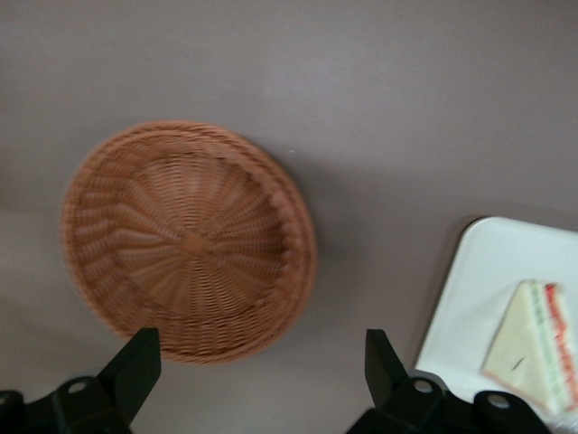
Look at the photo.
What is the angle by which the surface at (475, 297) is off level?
1°
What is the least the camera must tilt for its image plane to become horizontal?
16°
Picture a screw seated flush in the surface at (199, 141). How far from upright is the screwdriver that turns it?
61°
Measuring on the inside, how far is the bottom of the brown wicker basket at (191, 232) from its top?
4.8 cm
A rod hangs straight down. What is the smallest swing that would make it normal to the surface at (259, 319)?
51°
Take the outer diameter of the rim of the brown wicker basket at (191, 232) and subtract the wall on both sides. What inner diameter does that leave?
27.3 cm
